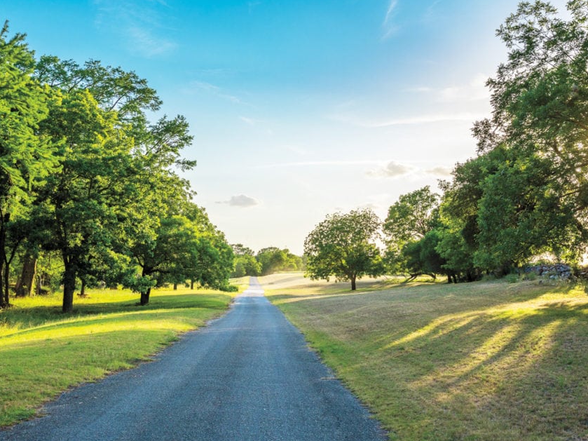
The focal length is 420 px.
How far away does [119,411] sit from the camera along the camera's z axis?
23.3 feet

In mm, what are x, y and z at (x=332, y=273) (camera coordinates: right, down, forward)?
(5442, 7848, 61728)

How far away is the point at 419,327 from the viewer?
1730 cm

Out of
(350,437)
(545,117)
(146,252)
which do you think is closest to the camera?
(350,437)

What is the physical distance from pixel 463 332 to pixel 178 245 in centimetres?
2733

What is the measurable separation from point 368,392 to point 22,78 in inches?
418

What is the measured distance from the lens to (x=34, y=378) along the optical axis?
8765 millimetres

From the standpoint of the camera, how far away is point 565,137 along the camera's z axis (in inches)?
601

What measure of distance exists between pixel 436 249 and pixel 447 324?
26.7 metres

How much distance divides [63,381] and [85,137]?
2134 centimetres

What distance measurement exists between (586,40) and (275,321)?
18.6 metres

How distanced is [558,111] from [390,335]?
368 inches

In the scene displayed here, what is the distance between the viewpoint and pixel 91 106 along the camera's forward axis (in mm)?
26475

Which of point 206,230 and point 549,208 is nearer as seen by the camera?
point 549,208

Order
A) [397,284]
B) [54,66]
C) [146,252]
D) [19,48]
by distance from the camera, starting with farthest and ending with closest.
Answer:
[397,284]
[146,252]
[54,66]
[19,48]

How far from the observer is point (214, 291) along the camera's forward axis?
73557mm

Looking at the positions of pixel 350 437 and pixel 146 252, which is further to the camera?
pixel 146 252

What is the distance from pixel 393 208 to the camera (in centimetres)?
6822

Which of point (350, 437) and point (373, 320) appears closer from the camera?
point (350, 437)

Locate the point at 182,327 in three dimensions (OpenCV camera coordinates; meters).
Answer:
(-5.58, 5.34, 20.29)

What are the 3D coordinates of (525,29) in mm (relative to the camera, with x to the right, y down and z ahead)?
(8386, -6930, 16630)

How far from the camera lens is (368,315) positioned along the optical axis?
22978mm

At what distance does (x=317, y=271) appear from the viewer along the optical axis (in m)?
62.5
